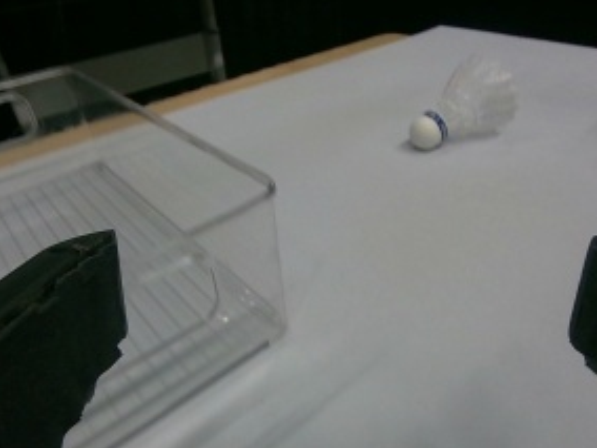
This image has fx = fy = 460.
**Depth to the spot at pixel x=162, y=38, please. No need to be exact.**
175 centimeters.

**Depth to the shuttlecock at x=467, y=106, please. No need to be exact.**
35 centimeters.

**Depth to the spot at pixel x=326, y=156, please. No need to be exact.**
36 centimeters.

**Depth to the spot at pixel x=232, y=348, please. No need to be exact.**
19 centimeters.

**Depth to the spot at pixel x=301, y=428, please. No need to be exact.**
18 centimeters.

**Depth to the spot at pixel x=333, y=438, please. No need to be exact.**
17 centimeters.

